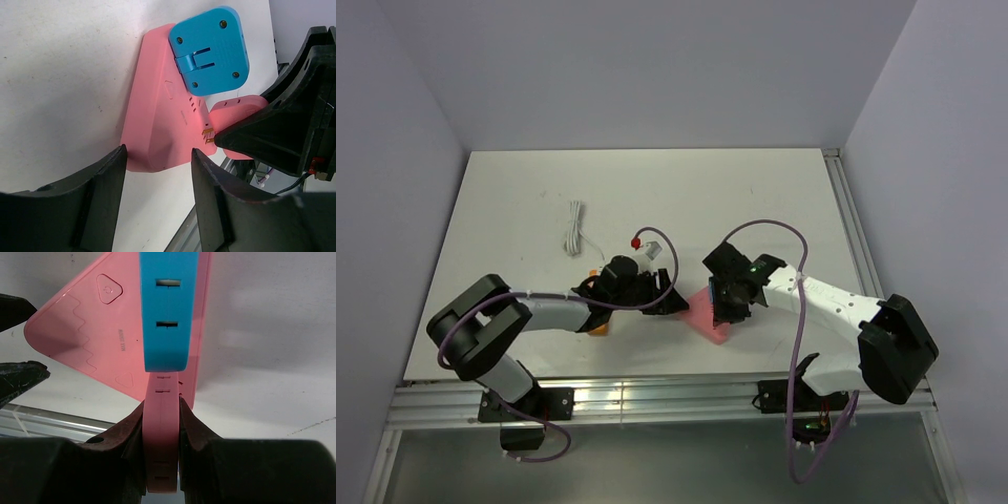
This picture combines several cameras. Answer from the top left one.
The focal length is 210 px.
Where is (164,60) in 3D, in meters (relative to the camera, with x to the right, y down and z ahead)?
(-0.002, -0.055, 0.167)

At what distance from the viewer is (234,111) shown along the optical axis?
0.606 ft

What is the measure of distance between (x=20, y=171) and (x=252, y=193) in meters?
0.139

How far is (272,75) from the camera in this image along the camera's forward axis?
19.15 inches

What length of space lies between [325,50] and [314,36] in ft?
0.123

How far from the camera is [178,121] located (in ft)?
0.590

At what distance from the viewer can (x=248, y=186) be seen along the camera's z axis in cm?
8.1

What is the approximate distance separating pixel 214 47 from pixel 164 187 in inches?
6.08

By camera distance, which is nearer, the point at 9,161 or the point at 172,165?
the point at 9,161

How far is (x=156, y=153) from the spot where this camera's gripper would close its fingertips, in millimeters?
8

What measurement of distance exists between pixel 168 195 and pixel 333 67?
191 mm

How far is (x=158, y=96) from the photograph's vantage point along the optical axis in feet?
0.524

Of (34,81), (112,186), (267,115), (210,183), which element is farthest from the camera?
(267,115)

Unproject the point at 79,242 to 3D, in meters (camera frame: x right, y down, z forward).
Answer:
(-0.032, 0.042, 0.074)

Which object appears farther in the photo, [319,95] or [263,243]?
[319,95]

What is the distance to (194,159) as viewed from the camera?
132mm

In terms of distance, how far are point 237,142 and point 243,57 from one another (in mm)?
76

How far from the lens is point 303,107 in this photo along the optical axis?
13.8cm

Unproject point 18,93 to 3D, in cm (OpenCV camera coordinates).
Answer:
(-9.5, -2.1, 12.9)

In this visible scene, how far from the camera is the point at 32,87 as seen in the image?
0.134 metres

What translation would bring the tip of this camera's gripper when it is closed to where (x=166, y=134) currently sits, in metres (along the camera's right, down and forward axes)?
(0.005, -0.012, 0.018)

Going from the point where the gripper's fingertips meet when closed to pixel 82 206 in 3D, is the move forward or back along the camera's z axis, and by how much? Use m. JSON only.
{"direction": "back", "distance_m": 0.078}

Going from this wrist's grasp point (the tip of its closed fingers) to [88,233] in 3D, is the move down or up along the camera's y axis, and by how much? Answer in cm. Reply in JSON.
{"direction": "down", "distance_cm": 2.2}

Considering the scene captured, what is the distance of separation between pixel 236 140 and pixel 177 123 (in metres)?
0.060

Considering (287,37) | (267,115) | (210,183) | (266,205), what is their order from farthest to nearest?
(287,37) → (267,115) → (210,183) → (266,205)

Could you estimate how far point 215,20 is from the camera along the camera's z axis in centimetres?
15.0

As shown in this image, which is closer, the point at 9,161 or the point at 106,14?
the point at 9,161
